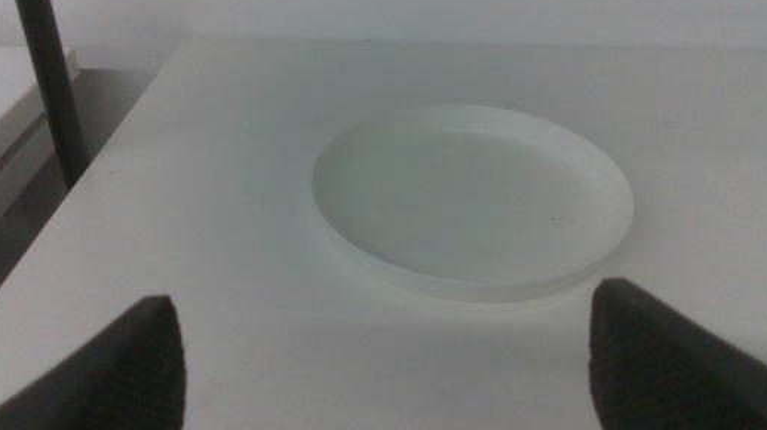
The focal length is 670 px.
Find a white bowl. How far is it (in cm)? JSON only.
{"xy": [473, 197], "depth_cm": 40.6}
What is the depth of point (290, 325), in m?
0.32
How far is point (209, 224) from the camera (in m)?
0.39
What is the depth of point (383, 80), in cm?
56.0
